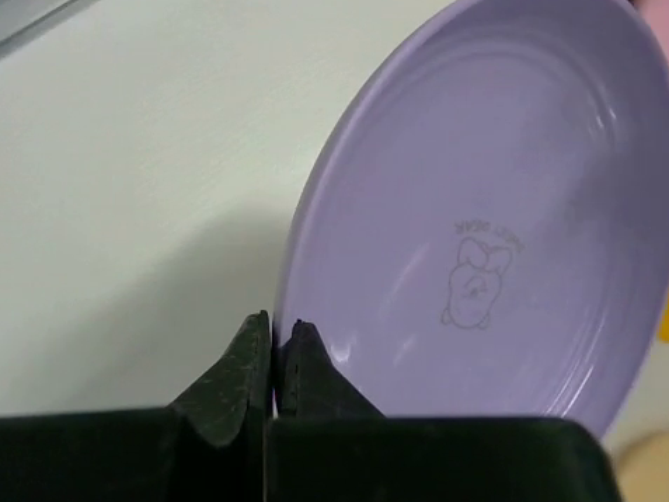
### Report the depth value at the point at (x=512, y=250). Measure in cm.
19.9 cm

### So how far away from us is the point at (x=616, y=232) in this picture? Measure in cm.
22.2 cm

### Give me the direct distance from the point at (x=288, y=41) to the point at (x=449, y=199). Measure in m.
0.276 m

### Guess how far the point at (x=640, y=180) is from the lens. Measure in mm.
215 mm

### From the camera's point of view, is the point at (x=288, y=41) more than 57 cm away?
no

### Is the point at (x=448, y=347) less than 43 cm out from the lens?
yes

